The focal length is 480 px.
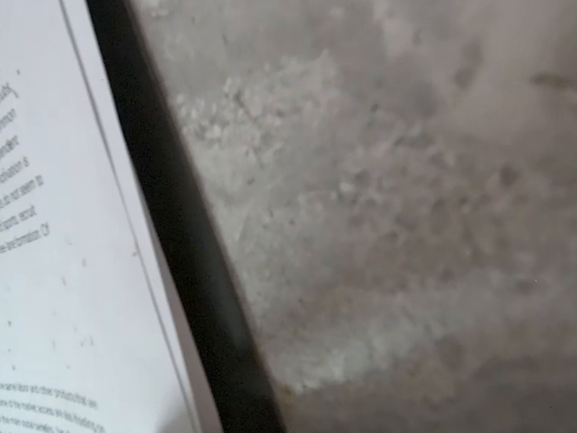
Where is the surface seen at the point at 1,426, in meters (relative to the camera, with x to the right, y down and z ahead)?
(-0.099, 0.068, 0.151)

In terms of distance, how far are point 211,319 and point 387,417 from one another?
0.034 m

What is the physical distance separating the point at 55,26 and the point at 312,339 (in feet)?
0.236

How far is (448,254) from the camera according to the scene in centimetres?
6.7

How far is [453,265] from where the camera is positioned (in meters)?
0.067

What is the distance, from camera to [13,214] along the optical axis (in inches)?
4.28

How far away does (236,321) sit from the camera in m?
0.088

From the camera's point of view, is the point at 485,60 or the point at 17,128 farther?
the point at 17,128

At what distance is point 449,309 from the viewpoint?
6.9cm

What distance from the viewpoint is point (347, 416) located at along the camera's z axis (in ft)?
0.267

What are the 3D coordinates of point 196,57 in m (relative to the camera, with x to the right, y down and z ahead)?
(-0.016, -0.025, 0.078)

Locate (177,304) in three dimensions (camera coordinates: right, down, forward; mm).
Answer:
(-22, 16, 89)

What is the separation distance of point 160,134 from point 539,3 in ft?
0.193

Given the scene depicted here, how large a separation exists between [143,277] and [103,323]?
0.066 feet

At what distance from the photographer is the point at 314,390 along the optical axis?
83 millimetres

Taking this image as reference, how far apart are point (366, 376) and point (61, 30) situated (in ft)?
0.259

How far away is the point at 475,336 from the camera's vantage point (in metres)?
0.068

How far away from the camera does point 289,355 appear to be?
0.084m

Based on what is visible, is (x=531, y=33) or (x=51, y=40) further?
(x=51, y=40)

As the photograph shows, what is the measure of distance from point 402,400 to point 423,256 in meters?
0.022

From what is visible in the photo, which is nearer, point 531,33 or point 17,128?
point 531,33
